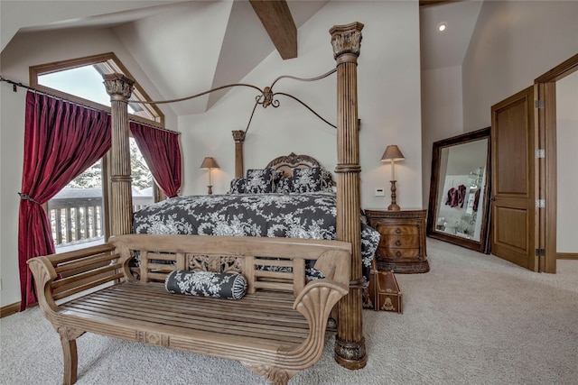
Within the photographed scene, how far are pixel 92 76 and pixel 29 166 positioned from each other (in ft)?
4.74

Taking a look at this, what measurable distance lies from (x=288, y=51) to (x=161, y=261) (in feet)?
11.3

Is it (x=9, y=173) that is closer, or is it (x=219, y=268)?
(x=219, y=268)

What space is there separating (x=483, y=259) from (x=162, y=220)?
12.9 ft

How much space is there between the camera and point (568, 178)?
3.25 meters

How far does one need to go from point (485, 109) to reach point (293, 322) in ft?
15.1

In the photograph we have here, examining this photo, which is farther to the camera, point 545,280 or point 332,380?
point 545,280

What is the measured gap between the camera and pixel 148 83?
3.93 meters

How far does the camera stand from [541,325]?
5.91ft

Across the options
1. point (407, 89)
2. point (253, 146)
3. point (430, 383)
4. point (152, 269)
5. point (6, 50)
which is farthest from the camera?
point (253, 146)

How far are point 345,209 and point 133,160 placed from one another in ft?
11.9

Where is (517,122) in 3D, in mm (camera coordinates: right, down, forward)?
(2829, -874, 3062)

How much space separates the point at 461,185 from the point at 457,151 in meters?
0.62

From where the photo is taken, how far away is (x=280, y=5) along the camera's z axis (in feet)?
9.57

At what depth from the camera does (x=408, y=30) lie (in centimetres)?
353

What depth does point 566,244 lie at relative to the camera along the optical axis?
3270mm

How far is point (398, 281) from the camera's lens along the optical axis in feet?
8.82

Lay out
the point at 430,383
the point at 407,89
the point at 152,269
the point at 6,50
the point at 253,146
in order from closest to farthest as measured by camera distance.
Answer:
1. the point at 430,383
2. the point at 152,269
3. the point at 6,50
4. the point at 407,89
5. the point at 253,146

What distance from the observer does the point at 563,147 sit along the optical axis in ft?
10.7

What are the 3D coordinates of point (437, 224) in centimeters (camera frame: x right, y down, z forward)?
(271, 58, 450)

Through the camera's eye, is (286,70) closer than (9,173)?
No

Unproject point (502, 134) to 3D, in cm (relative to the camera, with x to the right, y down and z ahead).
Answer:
(286, -77, 331)

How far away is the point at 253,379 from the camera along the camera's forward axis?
1.38 metres
